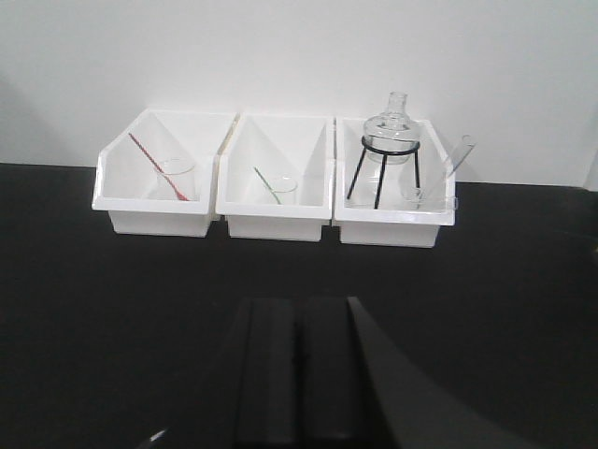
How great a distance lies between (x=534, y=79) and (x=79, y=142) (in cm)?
75.9

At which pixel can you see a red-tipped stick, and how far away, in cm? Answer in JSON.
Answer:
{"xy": [155, 164], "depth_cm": 67.8}

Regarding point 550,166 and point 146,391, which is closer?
point 146,391

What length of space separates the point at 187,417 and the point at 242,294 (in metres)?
0.48

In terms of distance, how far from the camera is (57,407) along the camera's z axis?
413mm

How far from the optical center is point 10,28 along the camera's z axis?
71.0cm

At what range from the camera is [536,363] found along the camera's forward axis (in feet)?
1.55

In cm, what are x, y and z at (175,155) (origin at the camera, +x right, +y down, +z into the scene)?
(-21.2, -9.2, 78.7)

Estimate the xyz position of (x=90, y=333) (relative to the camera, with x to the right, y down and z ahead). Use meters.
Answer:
(-0.221, 0.131, 0.490)

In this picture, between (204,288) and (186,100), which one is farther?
(186,100)

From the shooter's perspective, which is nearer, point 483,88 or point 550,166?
point 483,88

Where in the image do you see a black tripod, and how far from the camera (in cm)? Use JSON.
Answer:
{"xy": [388, 140], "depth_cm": 61.1}

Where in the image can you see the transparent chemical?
(457, 154)

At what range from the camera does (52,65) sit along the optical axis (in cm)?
73.8

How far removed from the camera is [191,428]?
70mm

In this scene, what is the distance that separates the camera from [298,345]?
3.73 inches

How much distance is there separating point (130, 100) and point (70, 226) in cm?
23.4

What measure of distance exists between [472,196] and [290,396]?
2.478ft

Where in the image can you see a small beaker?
(418, 195)

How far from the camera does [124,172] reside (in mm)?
650

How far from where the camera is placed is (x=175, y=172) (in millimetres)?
680

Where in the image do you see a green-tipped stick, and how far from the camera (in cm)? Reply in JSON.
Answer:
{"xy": [266, 183], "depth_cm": 65.8}
